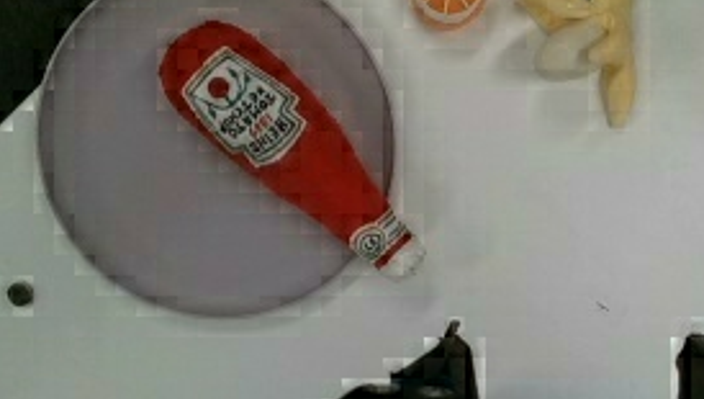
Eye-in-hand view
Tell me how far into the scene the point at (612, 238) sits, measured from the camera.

55.0cm

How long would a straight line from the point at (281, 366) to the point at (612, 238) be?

25.2cm

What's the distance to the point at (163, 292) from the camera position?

56.1cm

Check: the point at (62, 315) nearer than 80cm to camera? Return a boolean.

True

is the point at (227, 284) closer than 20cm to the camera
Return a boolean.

False

